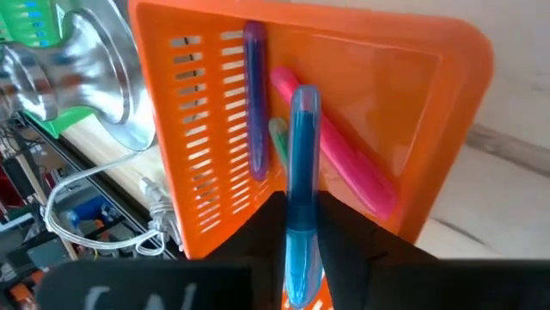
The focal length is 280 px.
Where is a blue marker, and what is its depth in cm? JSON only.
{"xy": [302, 189], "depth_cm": 9.4}
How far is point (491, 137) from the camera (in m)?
0.10
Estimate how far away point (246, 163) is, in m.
0.17
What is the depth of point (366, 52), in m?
0.11
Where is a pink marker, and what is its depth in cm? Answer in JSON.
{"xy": [339, 155], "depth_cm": 12.7}
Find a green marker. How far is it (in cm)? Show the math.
Position in the image: (278, 137)
Opposite edges: (277, 117), (281, 163)
Span in the image = √((281 - 277)² + (163 - 117)²) = 46 px
True span ≈ 2.6 cm
Distance = focal length × true span / span in the image = 280 × 2.6 / 46 = 15.8 cm
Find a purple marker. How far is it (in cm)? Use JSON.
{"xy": [253, 95], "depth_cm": 14.4}
